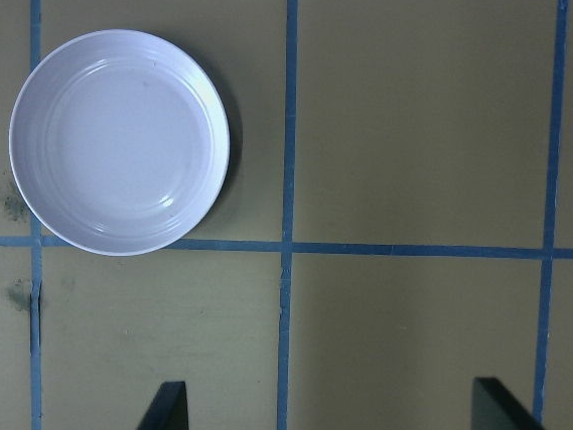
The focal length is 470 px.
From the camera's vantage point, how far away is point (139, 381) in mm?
448

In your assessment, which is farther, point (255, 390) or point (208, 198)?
point (255, 390)

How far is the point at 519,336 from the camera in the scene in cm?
42.8

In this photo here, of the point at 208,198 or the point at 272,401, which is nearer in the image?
the point at 208,198

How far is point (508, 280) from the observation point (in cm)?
42.6

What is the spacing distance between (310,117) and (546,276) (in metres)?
0.261

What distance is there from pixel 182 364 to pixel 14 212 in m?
0.215

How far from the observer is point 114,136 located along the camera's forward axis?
1.427ft

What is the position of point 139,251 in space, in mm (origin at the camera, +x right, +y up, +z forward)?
(-130, -32, 415)

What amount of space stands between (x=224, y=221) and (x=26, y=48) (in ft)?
0.805

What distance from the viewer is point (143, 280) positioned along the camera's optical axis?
44.3cm

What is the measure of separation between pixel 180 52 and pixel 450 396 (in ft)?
1.305

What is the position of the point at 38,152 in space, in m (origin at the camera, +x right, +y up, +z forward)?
(-0.227, 0.057, 0.429)

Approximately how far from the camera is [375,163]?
0.427 m

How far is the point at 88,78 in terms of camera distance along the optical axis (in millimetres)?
429

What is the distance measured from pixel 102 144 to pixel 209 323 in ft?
0.641

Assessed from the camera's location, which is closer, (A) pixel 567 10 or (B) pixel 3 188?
(A) pixel 567 10

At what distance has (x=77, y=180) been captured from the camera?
438mm

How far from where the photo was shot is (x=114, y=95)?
0.432m

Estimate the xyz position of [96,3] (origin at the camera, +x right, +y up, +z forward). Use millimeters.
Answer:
(-176, 196, 433)

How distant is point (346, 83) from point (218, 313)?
0.246 metres
